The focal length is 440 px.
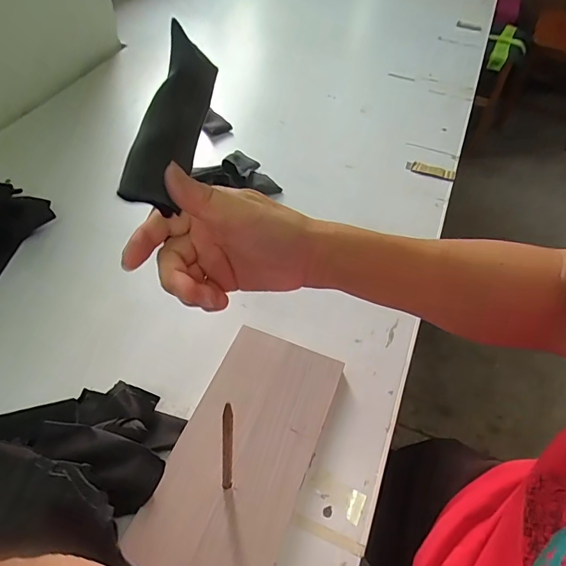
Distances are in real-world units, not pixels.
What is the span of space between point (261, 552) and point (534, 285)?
29.5cm

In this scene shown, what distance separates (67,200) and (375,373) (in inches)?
25.92

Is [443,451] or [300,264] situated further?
[443,451]

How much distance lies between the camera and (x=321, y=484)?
0.40m

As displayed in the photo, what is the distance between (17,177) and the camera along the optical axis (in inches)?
28.84

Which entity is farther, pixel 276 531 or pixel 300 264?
pixel 276 531

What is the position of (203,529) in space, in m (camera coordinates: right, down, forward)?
(-0.065, 0.203, 0.358)

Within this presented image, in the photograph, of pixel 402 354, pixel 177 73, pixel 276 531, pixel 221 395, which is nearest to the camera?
pixel 177 73

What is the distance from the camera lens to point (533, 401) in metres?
1.23

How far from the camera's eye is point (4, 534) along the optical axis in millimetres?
316

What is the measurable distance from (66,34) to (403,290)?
2.796 feet

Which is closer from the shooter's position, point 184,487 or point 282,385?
point 184,487

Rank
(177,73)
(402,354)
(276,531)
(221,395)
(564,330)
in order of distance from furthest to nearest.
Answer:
(402,354) > (221,395) > (276,531) > (564,330) > (177,73)

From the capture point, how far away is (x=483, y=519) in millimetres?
351

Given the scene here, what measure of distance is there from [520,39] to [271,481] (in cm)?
180.3

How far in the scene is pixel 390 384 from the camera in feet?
1.53

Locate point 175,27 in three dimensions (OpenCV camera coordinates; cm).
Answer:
(-6.1, -14.7, 25.0)

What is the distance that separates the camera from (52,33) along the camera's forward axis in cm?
82.4

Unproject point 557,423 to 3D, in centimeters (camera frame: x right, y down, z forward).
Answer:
(76.3, 39.2, 121.3)

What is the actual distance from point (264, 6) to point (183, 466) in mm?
979

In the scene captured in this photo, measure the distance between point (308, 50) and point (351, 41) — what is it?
0.10 metres

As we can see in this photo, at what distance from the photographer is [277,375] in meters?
0.43

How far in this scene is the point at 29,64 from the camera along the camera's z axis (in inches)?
34.17
